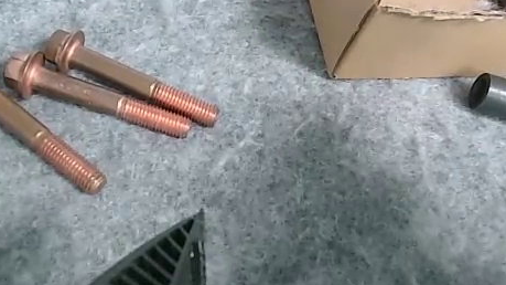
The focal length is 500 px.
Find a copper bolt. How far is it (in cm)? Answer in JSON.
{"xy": [27, 75], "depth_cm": 19.6}
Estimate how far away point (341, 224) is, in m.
0.200
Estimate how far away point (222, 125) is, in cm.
21.4
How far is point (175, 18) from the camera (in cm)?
23.8
